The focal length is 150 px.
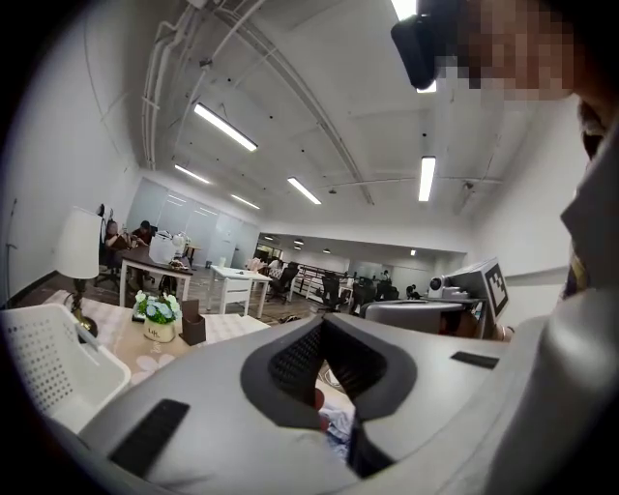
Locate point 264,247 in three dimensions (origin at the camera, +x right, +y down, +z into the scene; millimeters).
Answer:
(-2145, 162, 5313)

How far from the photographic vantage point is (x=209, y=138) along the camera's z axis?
8.658 ft

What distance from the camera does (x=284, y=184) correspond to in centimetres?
442.7

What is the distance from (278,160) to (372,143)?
91.17 inches

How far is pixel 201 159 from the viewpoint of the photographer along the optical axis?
350.5cm

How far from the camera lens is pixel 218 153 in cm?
321.6

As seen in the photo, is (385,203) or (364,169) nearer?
(364,169)

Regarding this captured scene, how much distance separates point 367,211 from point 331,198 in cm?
120.2

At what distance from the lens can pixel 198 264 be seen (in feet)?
13.519

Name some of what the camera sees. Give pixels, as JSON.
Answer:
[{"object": "garment", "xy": [338, 425]}]

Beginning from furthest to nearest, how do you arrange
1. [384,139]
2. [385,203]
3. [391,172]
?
[385,203] → [391,172] → [384,139]

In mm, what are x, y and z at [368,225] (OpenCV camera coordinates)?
(1388, -495, 4116)

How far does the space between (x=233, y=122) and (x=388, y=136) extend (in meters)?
2.955

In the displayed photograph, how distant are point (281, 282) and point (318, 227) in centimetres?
225.2

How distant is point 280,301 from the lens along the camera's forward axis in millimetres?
3488

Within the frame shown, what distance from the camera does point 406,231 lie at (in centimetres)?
362.5

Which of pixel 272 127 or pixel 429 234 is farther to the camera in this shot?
pixel 429 234

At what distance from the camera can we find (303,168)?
346.2 cm
